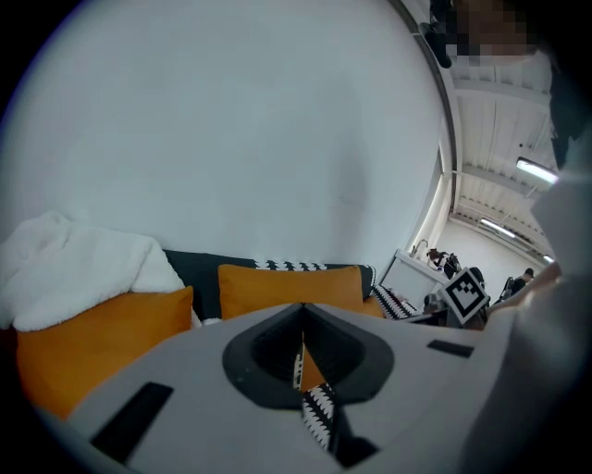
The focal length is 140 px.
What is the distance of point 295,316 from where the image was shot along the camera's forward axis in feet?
0.30

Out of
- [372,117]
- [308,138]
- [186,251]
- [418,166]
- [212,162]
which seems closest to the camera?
[212,162]

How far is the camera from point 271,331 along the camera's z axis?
0.216 feet

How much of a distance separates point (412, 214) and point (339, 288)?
45.01 inches

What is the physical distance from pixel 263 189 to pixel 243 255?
20.3 cm

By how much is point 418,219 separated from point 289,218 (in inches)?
61.63

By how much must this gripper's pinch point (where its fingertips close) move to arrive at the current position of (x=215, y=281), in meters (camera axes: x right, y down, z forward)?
(-0.207, 0.055, 0.194)

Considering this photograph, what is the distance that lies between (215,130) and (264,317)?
0.38 m

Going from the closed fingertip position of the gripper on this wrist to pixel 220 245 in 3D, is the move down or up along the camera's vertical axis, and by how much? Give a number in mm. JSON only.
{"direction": "up", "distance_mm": 30}

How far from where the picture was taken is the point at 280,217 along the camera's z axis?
0.42m

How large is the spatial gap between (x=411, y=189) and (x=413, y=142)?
0.35 metres

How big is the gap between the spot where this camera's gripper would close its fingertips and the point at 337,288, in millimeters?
368

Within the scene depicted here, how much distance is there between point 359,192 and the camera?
560mm

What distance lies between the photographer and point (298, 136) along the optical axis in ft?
1.14

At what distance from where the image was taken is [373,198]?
632 millimetres

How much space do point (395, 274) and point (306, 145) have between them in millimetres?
1328

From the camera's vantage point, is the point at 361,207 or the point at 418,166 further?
the point at 418,166

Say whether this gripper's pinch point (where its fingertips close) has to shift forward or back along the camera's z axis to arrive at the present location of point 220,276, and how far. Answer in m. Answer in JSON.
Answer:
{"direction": "forward", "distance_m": 0.167}

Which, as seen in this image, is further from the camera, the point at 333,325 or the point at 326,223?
the point at 326,223

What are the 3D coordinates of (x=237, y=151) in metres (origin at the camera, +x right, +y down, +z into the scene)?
(-0.146, -0.207, 0.291)

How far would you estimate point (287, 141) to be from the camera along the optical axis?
1.115 feet

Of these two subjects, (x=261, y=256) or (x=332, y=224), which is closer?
(x=261, y=256)

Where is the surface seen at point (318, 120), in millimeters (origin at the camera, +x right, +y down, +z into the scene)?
(64, -358, 354)

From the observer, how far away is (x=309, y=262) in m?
0.56

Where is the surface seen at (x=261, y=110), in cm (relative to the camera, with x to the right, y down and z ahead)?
(-9.1, -31.7, 27.3)

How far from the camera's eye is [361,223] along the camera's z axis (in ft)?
2.14

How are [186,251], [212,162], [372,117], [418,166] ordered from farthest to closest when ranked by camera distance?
[418,166], [372,117], [186,251], [212,162]
